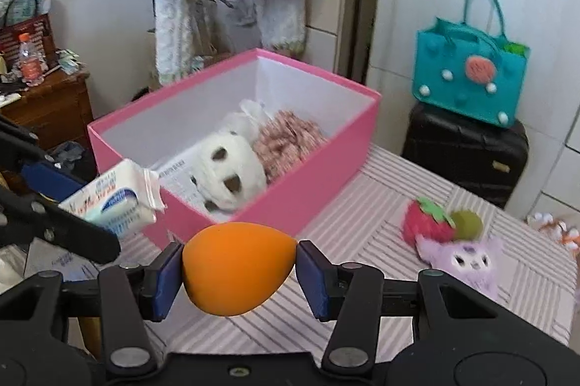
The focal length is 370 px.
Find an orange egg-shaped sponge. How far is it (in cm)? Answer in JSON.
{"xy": [233, 263], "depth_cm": 13.0}
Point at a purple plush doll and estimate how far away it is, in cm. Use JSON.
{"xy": [468, 261], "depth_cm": 31.5}
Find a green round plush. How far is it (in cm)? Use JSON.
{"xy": [468, 221], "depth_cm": 36.2}
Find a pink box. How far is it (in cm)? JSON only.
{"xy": [154, 129], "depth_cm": 44.5}
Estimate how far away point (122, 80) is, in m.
1.639
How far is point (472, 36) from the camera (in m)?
0.753
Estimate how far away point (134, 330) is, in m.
0.066
